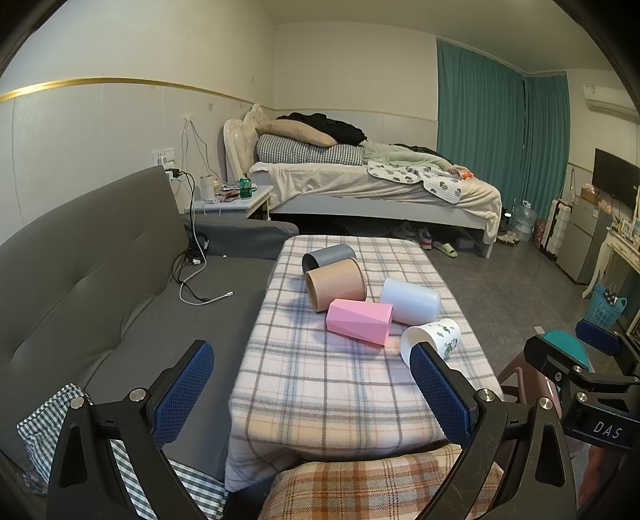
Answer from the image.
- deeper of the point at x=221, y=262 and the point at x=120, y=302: the point at x=221, y=262
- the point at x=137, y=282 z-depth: 71.4 cm
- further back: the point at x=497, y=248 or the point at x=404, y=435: the point at x=497, y=248
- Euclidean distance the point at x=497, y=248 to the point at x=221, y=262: 243.8 cm
